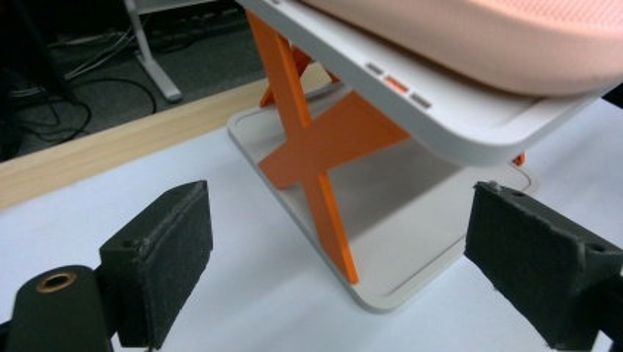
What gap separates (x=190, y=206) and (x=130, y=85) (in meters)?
1.721

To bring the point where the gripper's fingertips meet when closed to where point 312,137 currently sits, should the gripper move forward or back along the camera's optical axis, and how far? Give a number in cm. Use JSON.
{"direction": "forward", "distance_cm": 8.6}

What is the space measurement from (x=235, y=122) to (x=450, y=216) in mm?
242

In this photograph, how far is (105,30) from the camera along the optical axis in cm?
182.2

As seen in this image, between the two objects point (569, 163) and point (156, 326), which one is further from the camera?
point (569, 163)

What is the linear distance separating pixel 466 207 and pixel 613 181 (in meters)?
0.197

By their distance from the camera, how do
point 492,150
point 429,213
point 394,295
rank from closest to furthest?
point 492,150 → point 394,295 → point 429,213

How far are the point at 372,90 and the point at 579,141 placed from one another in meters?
0.403

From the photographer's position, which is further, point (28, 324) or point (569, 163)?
point (569, 163)

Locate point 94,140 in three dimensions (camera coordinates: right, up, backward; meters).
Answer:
(-0.252, 0.042, -0.367)

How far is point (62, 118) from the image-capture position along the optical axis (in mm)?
1331

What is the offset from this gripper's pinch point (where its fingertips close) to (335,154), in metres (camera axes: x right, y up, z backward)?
(0.004, 0.020, -0.072)

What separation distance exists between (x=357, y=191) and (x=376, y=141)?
0.157 meters

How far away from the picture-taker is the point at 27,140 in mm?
1235

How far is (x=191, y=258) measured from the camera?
8.0cm

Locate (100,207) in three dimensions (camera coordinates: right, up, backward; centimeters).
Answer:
(-18.9, -2.8, -28.4)

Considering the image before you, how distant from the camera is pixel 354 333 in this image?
0.229 m

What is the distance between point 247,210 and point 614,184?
0.399m

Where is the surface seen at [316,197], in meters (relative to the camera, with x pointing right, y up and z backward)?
(0.004, -0.015, -0.227)

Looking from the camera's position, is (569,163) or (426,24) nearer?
(426,24)

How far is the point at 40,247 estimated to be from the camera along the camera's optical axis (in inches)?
10.07

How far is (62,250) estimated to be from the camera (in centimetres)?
25.5

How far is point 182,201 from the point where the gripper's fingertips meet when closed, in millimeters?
55

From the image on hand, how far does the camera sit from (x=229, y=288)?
0.245m

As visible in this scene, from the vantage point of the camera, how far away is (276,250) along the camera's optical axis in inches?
10.59

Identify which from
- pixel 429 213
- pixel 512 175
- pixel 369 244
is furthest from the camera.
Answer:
pixel 512 175

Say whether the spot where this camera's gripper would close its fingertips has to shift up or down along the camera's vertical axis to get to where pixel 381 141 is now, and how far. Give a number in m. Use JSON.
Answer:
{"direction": "up", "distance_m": 0.024}
